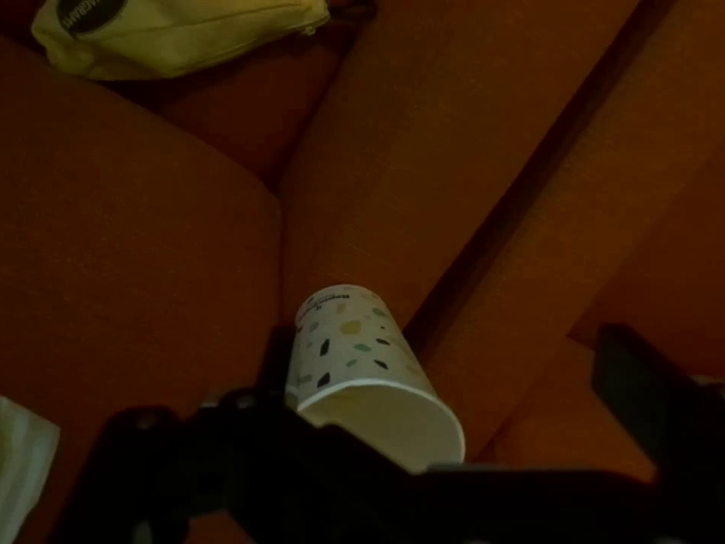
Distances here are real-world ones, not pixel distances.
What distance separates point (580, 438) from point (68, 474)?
358 millimetres

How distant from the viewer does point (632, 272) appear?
55.6cm

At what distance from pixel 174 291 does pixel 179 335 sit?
1.04 inches

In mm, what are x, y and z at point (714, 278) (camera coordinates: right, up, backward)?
(358, -7, -576)

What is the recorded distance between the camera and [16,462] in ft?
0.57

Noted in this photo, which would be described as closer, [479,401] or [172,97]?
[479,401]

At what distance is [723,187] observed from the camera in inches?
21.05

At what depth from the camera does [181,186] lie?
0.34 m

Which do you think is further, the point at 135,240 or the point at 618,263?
the point at 618,263

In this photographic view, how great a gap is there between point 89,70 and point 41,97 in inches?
2.46

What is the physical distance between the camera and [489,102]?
0.29 m

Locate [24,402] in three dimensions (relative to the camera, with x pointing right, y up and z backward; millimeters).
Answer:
(-124, -48, -200)

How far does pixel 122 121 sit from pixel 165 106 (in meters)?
0.08

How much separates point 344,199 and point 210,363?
0.382 feet

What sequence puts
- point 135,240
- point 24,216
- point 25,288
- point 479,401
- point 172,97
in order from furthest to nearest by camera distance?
point 172,97 → point 479,401 → point 135,240 → point 24,216 → point 25,288

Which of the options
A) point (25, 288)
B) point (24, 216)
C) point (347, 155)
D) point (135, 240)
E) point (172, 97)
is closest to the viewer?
point (25, 288)

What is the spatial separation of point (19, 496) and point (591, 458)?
37.3 centimetres

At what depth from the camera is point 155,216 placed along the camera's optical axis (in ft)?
1.00

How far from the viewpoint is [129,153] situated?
1.106ft

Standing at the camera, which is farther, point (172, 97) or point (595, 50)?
point (172, 97)

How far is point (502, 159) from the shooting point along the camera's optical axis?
303mm

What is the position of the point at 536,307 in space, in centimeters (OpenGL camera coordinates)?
(10.9, -2.3, -35.1)

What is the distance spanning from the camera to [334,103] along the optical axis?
1.362 feet
